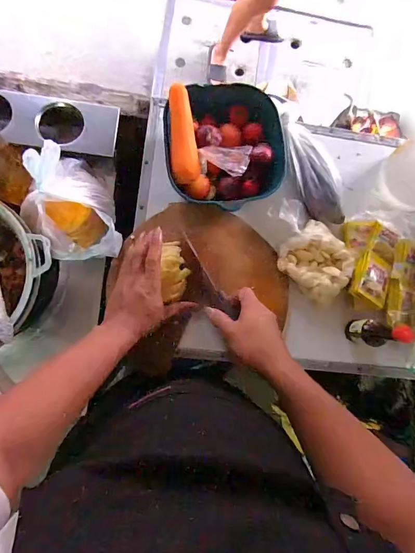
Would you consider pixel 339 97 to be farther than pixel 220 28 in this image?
Yes

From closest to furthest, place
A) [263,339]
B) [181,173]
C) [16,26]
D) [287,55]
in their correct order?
[263,339]
[181,173]
[16,26]
[287,55]

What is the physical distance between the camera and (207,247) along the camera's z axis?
2.131 ft

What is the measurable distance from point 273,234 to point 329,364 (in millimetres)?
277

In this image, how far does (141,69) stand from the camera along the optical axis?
6.664 ft

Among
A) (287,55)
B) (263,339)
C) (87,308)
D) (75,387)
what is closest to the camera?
(75,387)

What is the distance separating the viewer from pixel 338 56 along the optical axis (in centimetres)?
209.5

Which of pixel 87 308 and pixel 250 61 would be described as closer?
pixel 87 308

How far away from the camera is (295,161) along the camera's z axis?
66.8 cm

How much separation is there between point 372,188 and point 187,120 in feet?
1.295

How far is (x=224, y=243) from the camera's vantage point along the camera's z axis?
25.52 inches

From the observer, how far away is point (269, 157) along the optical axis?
617mm

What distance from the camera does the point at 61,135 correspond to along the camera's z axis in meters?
0.663

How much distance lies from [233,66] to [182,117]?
1729 mm

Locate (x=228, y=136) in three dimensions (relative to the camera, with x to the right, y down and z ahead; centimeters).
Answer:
(3.7, -25.1, 63.8)

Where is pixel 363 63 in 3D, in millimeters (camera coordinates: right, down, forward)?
(900, -1231, 2057)

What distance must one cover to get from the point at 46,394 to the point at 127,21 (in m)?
2.279

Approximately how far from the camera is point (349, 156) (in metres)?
0.726

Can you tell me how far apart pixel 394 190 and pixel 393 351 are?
1.022ft

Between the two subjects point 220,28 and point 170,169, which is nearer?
point 170,169

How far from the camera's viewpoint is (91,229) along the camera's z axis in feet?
2.054

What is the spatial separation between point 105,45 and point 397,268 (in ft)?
6.912

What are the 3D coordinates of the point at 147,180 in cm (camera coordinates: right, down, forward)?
(-11.4, -18.4, 68.1)
